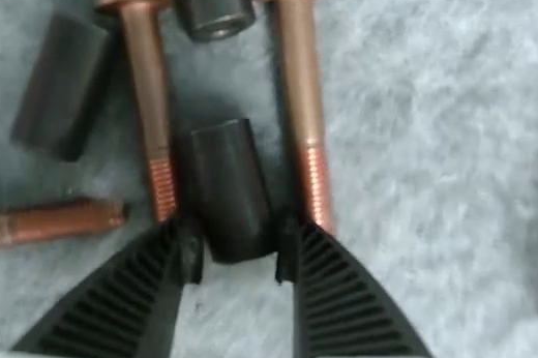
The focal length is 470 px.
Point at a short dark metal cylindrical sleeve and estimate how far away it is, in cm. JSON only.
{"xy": [220, 160], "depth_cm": 11.3}
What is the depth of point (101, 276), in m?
0.095
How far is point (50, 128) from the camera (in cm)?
11.3
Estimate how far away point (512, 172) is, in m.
0.124
